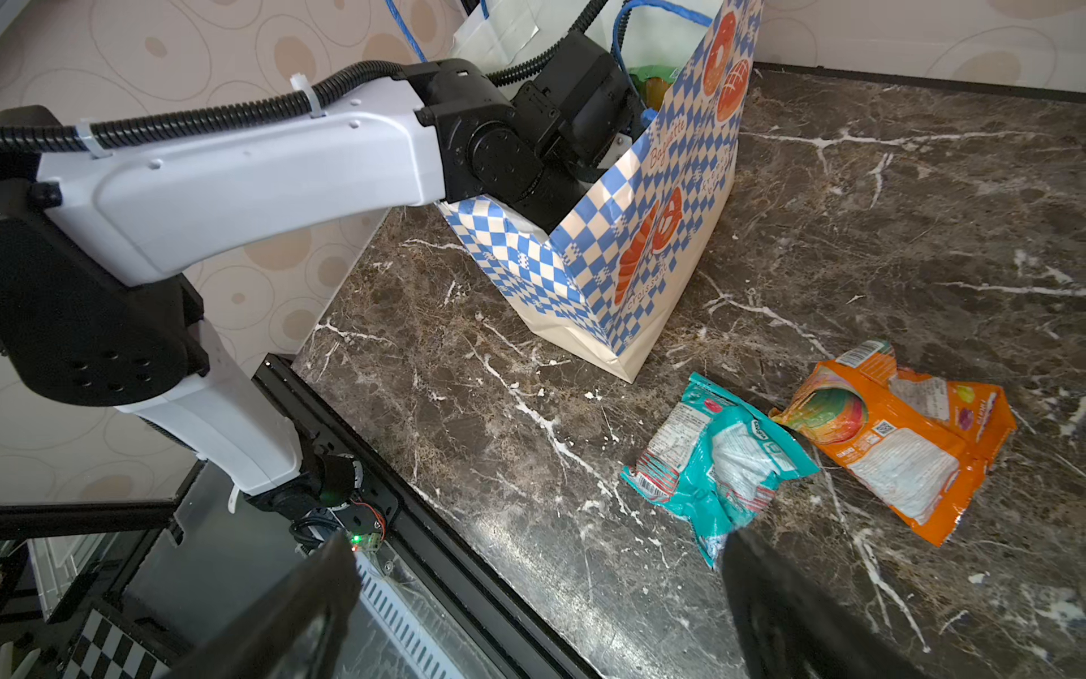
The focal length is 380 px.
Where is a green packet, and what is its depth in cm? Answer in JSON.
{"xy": [718, 458], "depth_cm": 36.3}
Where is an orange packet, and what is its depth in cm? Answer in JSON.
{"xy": [914, 432], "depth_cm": 30.3}
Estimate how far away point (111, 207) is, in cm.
16.9
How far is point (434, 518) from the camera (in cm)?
48.6
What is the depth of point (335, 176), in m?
0.21
